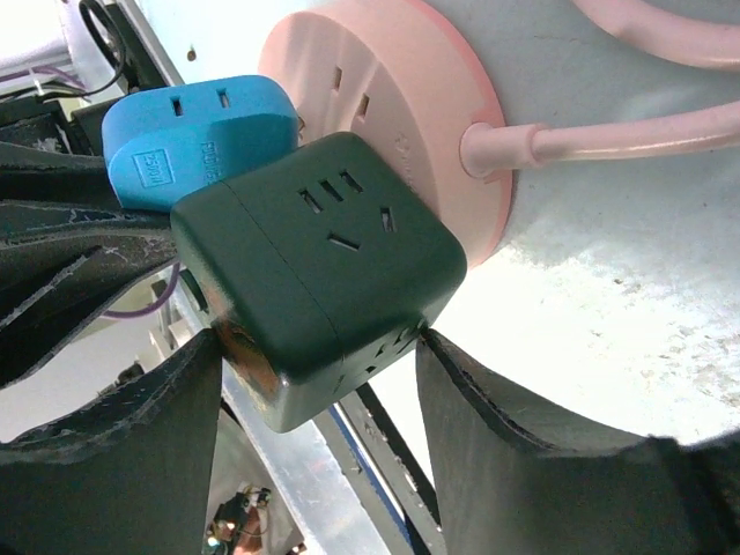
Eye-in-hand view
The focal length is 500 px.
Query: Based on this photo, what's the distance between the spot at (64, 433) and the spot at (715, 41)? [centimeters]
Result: 13.0 centimeters
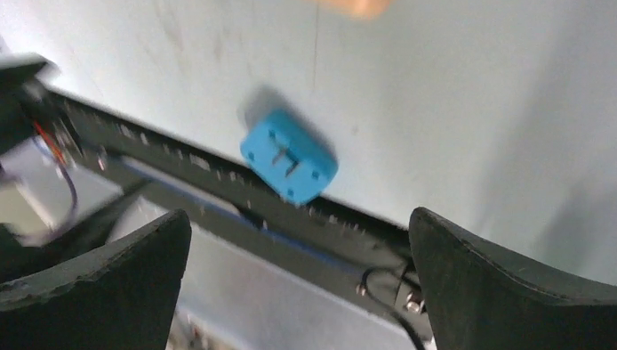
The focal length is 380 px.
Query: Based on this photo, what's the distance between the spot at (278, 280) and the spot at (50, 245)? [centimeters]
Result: 28.2 centimeters
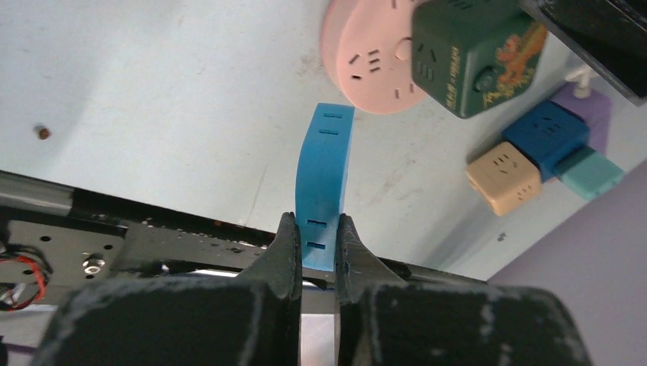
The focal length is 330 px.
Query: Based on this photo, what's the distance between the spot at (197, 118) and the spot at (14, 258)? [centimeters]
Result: 17.2 centimeters
